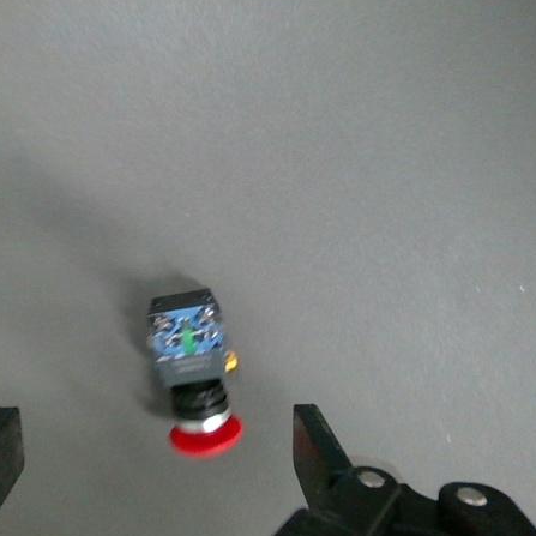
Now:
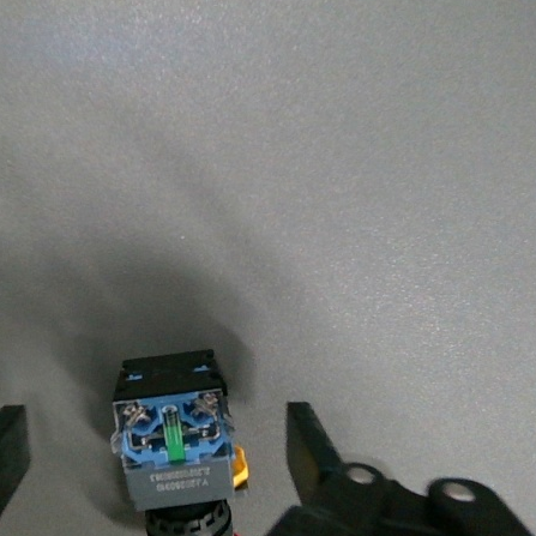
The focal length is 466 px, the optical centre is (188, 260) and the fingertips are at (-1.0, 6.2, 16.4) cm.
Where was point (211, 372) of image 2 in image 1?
[211, 298]
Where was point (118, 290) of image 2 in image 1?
[146, 249]
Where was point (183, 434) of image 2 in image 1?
[193, 334]
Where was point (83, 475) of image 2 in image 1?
[126, 379]
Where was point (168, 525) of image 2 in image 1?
[186, 395]
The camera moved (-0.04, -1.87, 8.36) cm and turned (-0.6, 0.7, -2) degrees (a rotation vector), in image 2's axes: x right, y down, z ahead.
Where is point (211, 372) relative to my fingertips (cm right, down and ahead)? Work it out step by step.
In image 1: (211, 298)
Lens distortion: small
Corrected for the turn = (211, 298) rotated by (0.6, -0.7, 2) degrees = (204, 294)
Shift in y = 294 - 372 = -78 px
Pixels from centre = 294 - 260 = 34 px
Depth = (focal length * move down - pixels from centre * move ahead) / shift = (466 * (-1.87) - 34 * 8.36) / (-78) = (-871.42 - 284.24) / (-78) = -1155.66 / (-78) = 14.8 cm
Right of the camera = (x - centre x) * depth / focal length = (211 - 188) * 14.8 / 466 = 0.7 cm
Down from the camera = (y - centre y) * depth / focal length = (372 - 260) * 14.8 / 466 = 3.6 cm
Offset = (right, down, depth) - fingertips = (0.7, 3.6, 14.8) - (-1.0, 6.2, 16.4) = (1.7, -2.6, -1.6) cm
Would the fingertips close on that exact spot? no
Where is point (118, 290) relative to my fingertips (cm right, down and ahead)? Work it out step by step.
In image 1: (146, 249)
Lens distortion: small
Corrected for the turn = (146, 249) rotated by (0.6, -0.7, 2) degrees = (141, 243)
Shift in y = 243 - 290 = -47 px
Pixels from centre = 243 - 260 = -17 px
Depth = (focal length * move down - pixels from centre * move ahead) / shift = (466 * (-1.87) - (-17) * 8.36) / (-47) = (-871.42 - (-142.12)) / (-47) = -729.3 / (-47) = 15.5 cm
Right of the camera = (x - centre x) * depth / focal length = (118 - 188) * 15.5 / 466 = -2.3 cm
Down from the camera = (y - centre y) * depth / focal length = (290 - 260) * 15.5 / 466 = 1.0 cm
Offset = (right, down, depth) - fingertips = (-2.3, 1.0, 15.5) - (-1.0, 6.2, 16.4) = (-1.3, -5.2, -0.9) cm
Would the fingertips close on that exact spot? no
